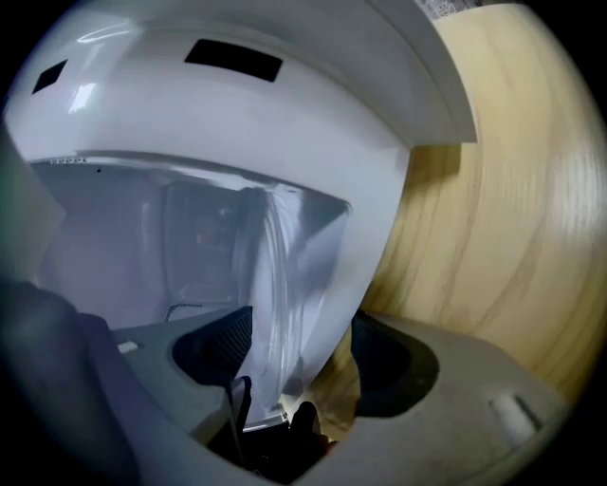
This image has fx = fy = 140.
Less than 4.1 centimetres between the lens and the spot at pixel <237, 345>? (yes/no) no
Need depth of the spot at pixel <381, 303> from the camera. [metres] roughly 0.087 metres
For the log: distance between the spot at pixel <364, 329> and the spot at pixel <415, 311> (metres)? roughly 0.032 metres
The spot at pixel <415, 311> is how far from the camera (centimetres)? roughly 6.5 centimetres
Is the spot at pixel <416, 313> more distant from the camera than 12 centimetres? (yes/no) no
